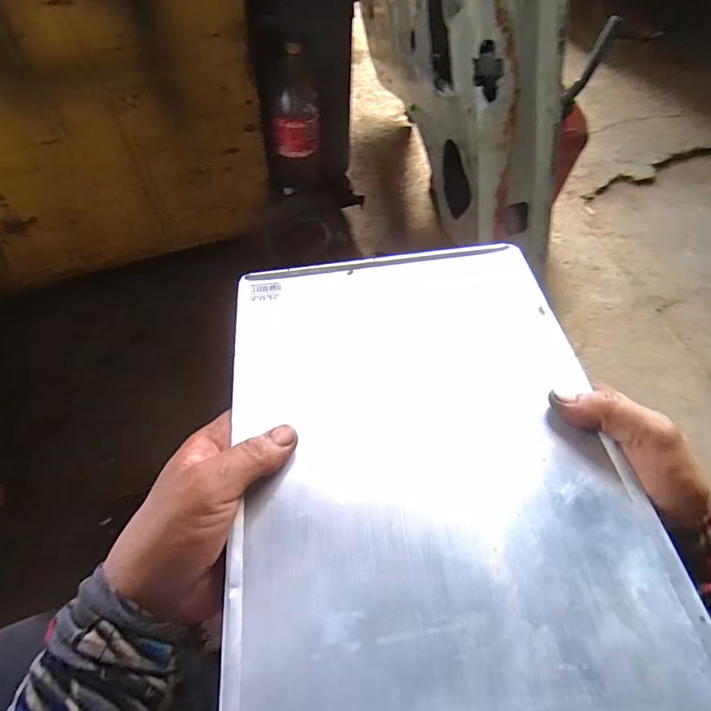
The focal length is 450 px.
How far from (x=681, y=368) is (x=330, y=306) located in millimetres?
1039

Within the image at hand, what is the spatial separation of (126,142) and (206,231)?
231 millimetres

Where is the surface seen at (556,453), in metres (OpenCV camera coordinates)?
(0.122, 0.060, 0.273)

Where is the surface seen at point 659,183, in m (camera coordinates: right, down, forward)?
(1.019, -0.578, 1.505)

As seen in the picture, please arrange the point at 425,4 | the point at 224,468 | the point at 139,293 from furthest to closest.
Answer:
the point at 139,293 > the point at 425,4 > the point at 224,468

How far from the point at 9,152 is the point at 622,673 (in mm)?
950

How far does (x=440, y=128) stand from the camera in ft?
2.963

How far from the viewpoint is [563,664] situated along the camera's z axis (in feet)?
0.682

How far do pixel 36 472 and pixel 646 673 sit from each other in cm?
100.4

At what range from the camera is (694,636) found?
0.697ft

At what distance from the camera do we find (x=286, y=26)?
768 millimetres

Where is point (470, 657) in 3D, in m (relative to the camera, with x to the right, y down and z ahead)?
(0.054, 0.141, 0.210)

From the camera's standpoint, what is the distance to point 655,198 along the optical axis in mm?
1458

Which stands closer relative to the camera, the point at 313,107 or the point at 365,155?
the point at 313,107

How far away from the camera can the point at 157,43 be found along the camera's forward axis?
2.234 feet

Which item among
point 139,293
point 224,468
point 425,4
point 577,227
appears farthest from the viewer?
point 577,227

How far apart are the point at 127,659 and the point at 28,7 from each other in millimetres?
769

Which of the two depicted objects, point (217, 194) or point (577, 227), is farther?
point (577, 227)

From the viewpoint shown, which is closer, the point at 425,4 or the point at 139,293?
the point at 425,4

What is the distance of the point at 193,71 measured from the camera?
73.0 cm

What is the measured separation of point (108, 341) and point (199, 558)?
91.4 cm

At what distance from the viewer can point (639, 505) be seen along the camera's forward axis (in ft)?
0.820

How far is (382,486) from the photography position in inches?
10.33
